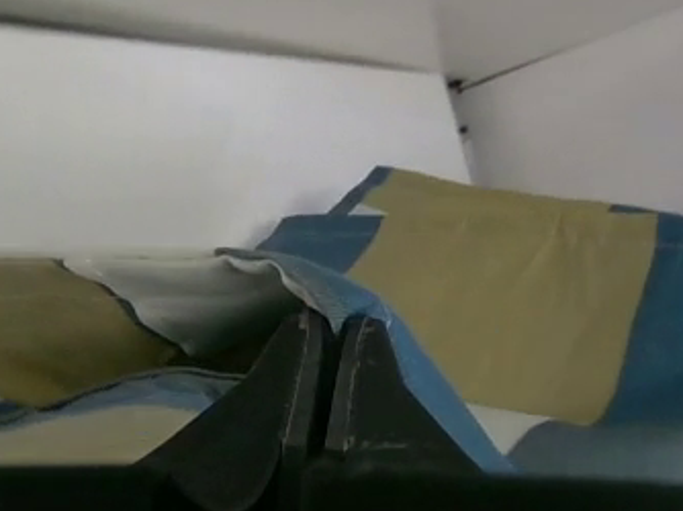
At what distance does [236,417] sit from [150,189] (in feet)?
1.75

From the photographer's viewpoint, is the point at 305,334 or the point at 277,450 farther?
the point at 305,334

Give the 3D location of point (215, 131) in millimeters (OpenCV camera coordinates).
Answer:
(-104, -103, 668)

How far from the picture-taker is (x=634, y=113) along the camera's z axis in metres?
0.90

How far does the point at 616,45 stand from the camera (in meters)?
0.91

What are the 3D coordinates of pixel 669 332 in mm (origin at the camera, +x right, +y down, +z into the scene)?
(163, 38, 394)

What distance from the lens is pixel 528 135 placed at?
98.9cm

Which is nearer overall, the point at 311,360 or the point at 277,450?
the point at 277,450

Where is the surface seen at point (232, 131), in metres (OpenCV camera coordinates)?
(-0.092, -0.105, 0.682)

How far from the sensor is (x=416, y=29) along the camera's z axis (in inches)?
29.72

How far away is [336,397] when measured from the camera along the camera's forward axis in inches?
4.03

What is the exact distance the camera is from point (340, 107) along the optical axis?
79.9 cm

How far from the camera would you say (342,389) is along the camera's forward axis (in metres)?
0.10

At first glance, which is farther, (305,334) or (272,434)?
(305,334)

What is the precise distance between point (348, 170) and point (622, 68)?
0.36m

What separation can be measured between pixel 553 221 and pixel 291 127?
33.6 cm

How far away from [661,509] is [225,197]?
2.097 ft

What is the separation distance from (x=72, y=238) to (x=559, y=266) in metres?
0.32

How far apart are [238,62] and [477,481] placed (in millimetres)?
702

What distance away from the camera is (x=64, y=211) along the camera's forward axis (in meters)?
0.55

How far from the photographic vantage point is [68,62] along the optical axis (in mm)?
577
